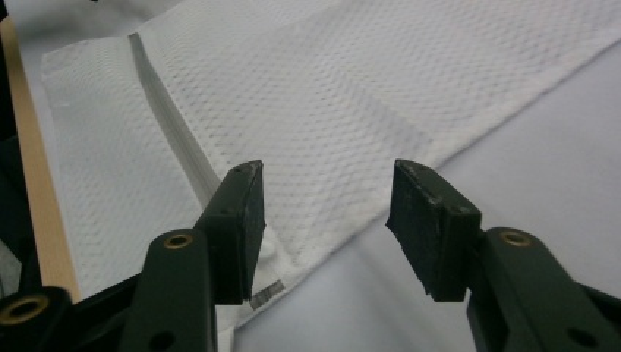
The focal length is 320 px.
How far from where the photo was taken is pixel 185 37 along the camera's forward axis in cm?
27.4

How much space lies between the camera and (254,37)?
24.8 centimetres

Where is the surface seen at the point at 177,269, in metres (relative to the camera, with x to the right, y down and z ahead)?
(-0.026, 0.018, 0.063)

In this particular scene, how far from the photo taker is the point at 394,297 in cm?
13.8

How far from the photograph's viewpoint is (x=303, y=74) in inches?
8.66

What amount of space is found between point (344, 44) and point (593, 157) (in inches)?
6.34

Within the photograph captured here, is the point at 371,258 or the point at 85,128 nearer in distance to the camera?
the point at 371,258

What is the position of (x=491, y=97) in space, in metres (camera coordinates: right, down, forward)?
(0.106, -0.046, 0.183)

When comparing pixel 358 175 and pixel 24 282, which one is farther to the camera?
pixel 24 282

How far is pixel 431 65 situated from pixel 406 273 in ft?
0.447

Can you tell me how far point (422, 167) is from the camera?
0.099 meters

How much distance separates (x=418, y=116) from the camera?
185 millimetres

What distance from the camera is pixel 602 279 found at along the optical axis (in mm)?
128

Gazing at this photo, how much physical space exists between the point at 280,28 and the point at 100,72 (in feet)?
0.537

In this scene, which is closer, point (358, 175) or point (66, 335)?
point (66, 335)

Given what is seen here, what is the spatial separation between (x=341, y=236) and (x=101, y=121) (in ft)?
0.668

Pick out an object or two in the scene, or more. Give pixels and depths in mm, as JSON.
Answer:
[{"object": "zipper", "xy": [172, 125], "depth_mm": 215}]

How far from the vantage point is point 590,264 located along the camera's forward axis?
0.131 metres
